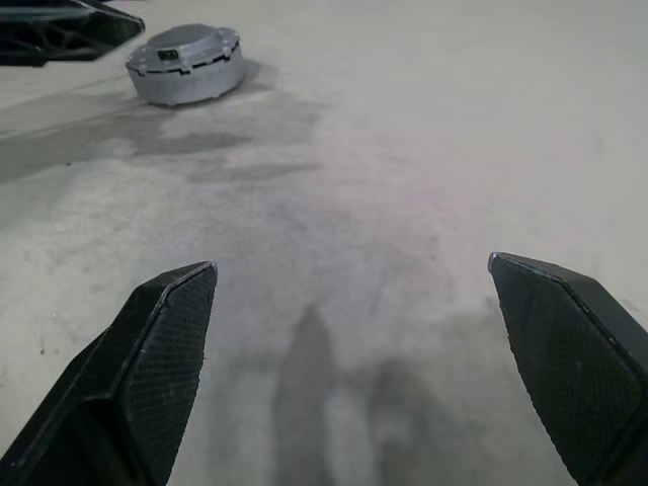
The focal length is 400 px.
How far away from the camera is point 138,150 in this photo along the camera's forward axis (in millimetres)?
286

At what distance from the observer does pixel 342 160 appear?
0.25 m

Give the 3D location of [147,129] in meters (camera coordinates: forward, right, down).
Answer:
(0.310, -0.134, -0.088)

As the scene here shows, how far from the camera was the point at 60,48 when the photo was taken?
177 millimetres

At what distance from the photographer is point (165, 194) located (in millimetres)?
244

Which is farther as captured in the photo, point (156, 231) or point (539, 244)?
point (156, 231)

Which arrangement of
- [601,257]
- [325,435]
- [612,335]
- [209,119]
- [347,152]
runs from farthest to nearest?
1. [209,119]
2. [347,152]
3. [601,257]
4. [325,435]
5. [612,335]

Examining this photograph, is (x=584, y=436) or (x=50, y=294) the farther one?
(x=50, y=294)

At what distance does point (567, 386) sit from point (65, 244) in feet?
0.78

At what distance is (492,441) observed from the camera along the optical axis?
0.411ft

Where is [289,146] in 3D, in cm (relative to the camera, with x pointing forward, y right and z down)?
(27.1, -2.0, -6.5)

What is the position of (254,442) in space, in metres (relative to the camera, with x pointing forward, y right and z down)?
(0.133, -0.021, 0.068)

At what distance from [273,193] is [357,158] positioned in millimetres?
60

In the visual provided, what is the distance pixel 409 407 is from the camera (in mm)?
137

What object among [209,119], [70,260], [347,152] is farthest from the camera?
[209,119]

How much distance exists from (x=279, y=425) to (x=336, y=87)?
275mm

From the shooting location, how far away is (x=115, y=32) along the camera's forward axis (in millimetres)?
177

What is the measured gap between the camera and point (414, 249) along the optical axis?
0.624 ft

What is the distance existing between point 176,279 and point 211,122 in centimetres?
25.4

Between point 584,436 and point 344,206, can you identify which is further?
point 344,206

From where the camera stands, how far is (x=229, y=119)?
12.18 inches

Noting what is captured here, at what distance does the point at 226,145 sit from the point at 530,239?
201mm

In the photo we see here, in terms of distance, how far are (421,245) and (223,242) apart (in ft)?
0.33
